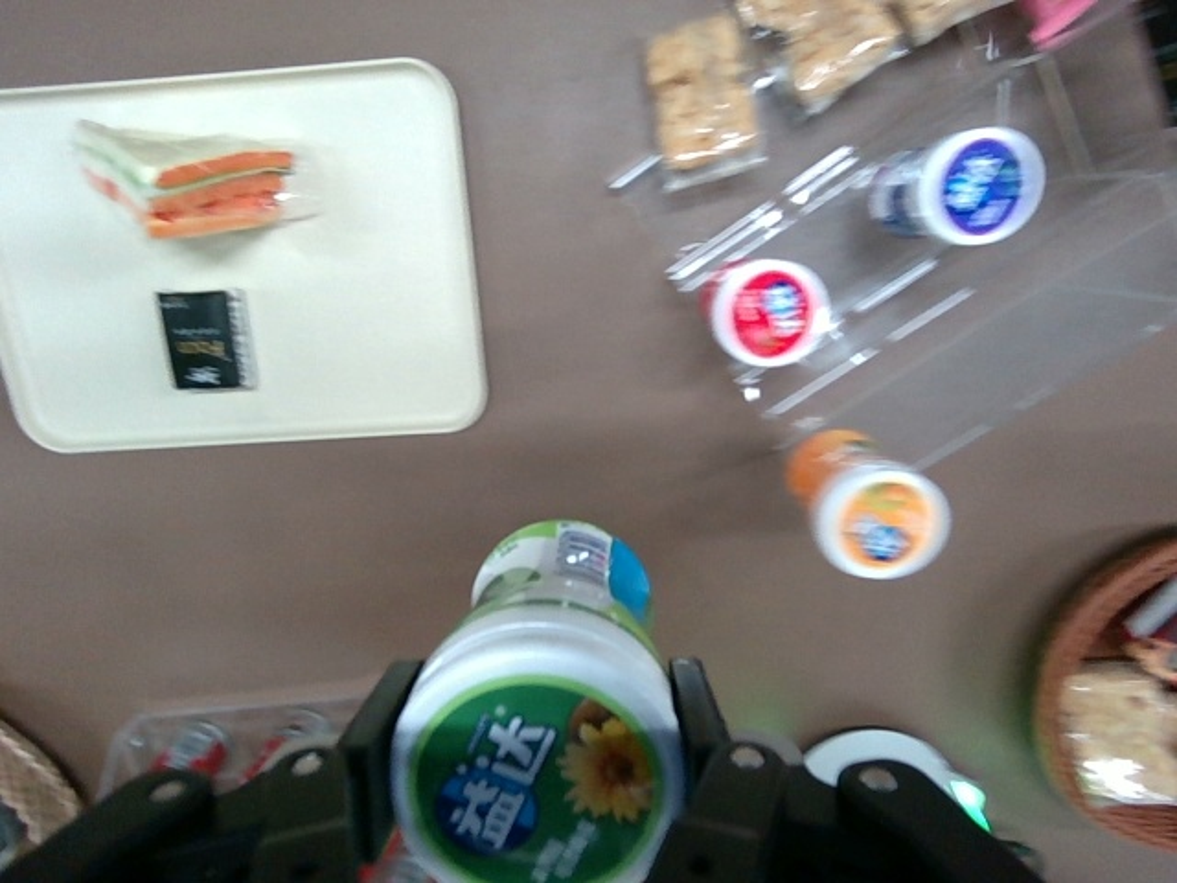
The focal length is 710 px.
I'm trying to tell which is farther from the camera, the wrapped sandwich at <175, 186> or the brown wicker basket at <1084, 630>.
The brown wicker basket is farther.

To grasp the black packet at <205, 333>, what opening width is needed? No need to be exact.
Roughly 7 centimeters.

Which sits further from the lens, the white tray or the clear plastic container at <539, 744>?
The white tray is deeper.

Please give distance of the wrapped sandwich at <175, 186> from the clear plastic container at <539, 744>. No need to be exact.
45 centimeters

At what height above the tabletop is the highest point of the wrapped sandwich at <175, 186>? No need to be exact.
It reaches 10 centimeters.

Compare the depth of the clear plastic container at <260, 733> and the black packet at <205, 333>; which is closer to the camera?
Looks like the black packet.

